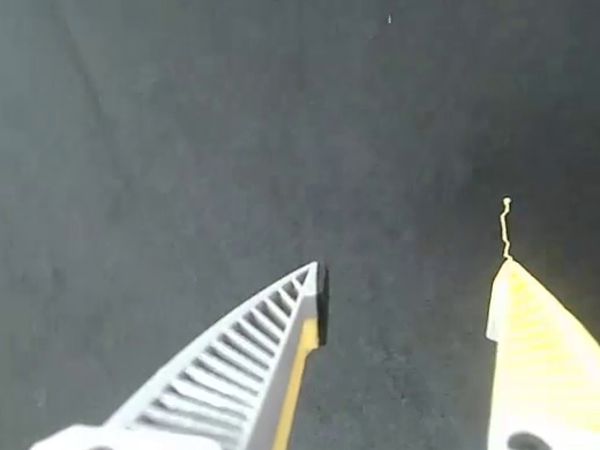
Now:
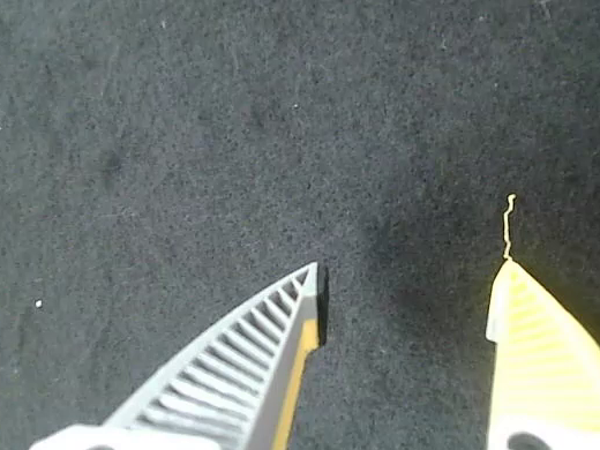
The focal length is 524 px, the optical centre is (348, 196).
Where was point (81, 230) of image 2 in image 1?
hidden
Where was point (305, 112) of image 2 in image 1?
hidden
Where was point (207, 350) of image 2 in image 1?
on the gripper
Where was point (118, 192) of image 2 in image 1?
hidden
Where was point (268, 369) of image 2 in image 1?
on the gripper
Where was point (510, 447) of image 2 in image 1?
on the gripper
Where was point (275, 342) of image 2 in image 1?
on the gripper
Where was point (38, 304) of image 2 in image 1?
out of view
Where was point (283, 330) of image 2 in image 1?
on the gripper
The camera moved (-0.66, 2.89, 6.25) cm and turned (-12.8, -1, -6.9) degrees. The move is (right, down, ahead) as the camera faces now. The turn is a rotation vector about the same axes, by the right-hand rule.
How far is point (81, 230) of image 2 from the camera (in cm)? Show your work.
Match in image 1: hidden, so can't triangulate
Depth by eye ≈ 17.4 cm
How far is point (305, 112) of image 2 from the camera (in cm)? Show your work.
Match in image 1: hidden, so can't triangulate
Depth by eye ≈ 14.7 cm
